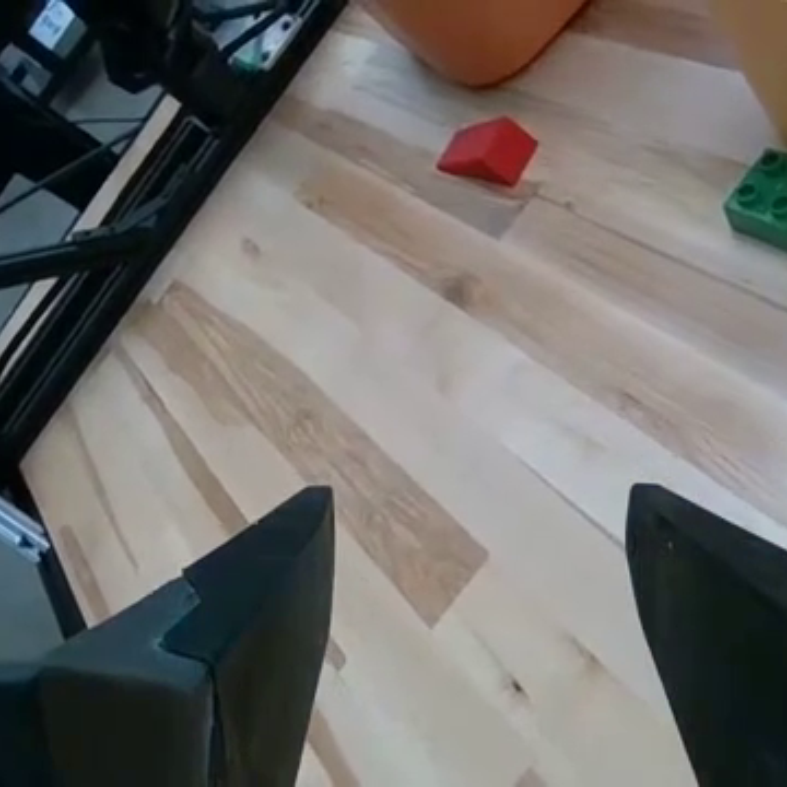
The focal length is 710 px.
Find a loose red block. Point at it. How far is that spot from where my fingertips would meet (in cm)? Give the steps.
Where the fingertips would meet: at (476, 520), depth ~ 10.9 cm
Loose red block: at (486, 149), depth ~ 41.0 cm
Ahead = object depth - fingertip depth = 41.0 - 10.9 = 30.1 cm
Right of the fingertips ~ 3.5 cm
Down from the fingertips ~ -16.3 cm
Straight-line distance = sqrt(ahead**2 + right**2 + down**2) = sqrt(30.1**2 + 3.5**2 + (-16.3)**2) = 34.4 cm
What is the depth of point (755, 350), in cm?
30.1
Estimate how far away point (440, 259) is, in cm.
42.4
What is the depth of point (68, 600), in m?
0.515
